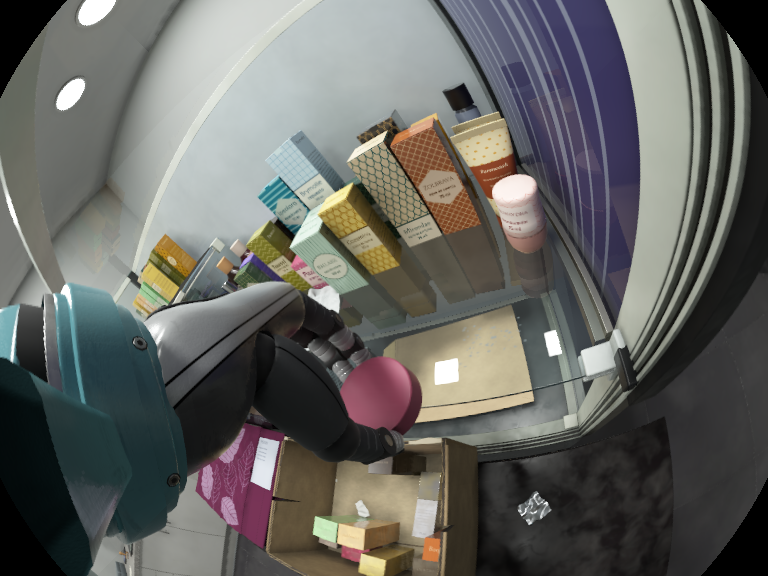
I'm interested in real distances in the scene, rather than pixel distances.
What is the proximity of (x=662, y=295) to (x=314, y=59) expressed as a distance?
20.52 inches

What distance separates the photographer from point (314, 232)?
0.34 m

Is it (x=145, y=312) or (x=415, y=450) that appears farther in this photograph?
(x=145, y=312)

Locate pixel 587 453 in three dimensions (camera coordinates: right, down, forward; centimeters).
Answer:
(36.3, 29.5, 29.0)

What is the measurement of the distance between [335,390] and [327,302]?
36.9 cm

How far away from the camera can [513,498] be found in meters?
0.32

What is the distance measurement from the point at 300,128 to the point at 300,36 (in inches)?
7.24

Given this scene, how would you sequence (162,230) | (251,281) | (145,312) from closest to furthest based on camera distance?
(251,281), (162,230), (145,312)

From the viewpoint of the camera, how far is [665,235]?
0.06 metres

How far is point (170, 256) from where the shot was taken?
1.976 feet

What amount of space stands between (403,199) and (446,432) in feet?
1.79

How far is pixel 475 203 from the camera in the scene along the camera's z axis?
1.163 ft

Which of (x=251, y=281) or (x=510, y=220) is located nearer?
(x=510, y=220)

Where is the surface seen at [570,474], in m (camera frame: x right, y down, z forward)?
(0.330, 0.330, 0.286)

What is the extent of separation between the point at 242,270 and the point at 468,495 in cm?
64.3

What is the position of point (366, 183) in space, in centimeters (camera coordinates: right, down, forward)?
(-2.4, -14.3, 33.4)

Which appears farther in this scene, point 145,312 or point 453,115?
point 145,312

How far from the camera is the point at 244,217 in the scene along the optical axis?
584 millimetres

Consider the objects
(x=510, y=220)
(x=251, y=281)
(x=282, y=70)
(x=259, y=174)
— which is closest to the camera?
(x=510, y=220)

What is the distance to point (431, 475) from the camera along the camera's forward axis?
15.46 inches

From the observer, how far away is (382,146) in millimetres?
290

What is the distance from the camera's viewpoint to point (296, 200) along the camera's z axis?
429 mm

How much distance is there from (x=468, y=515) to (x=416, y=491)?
0.16 m
